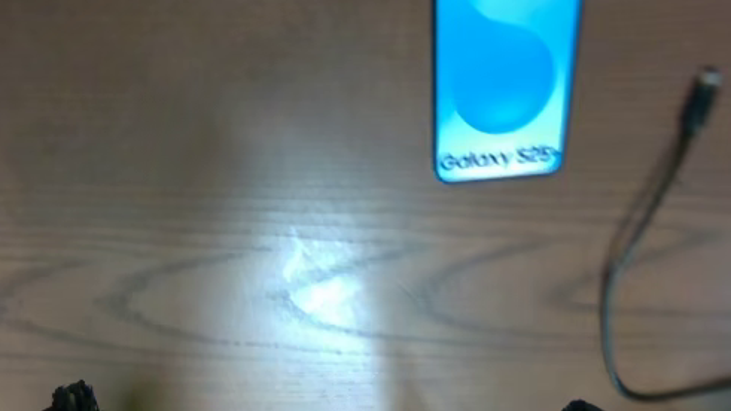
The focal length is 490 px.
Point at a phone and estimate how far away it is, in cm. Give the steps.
Position in the image: (506, 30)
Edge pixels: (435, 87), (570, 87)
Size in the image = 570 − 435 = 135 px
Physical size ≈ 7.4 cm
Distance from the camera = focal length × physical size / size in the image = 490 × 7.4 / 135 = 26.9 cm
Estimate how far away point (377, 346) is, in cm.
35.0
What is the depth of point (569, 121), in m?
0.279
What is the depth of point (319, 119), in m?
0.276
